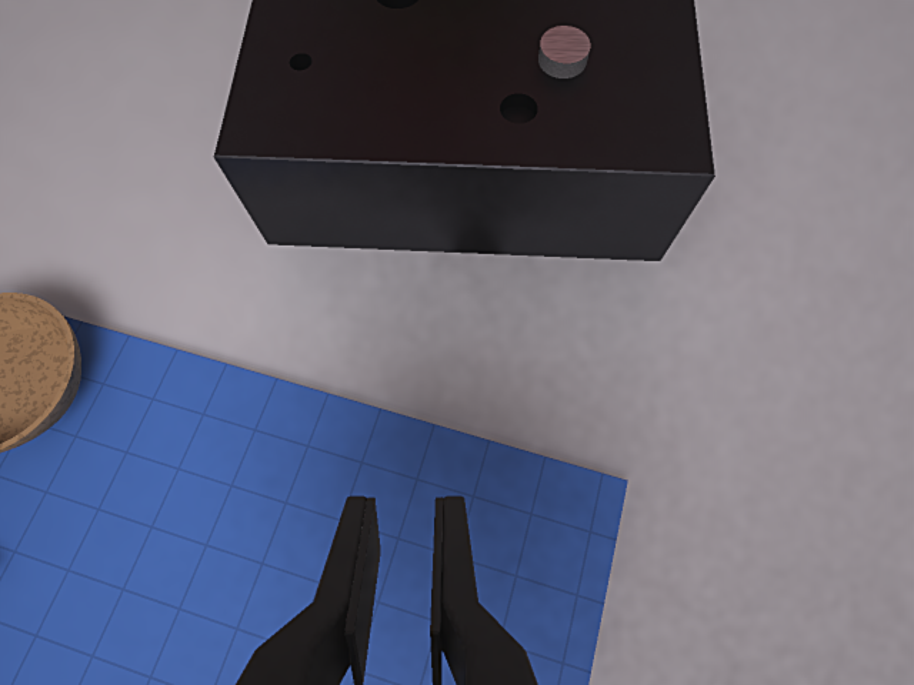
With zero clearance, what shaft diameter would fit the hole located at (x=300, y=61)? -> 0.8 cm.
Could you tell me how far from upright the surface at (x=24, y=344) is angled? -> 90°.
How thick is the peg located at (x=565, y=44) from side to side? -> 1.6 cm.
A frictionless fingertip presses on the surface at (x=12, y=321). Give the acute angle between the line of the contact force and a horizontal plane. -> 30°.
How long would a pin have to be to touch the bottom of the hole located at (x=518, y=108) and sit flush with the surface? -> 0.5 cm.
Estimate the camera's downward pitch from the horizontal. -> 69°.
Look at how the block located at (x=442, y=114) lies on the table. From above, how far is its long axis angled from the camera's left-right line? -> 3°.
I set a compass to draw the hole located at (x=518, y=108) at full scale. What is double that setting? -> 1.2 cm.
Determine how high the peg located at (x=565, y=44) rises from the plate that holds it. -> 0.6 cm.
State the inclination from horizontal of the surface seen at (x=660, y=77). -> 0°.
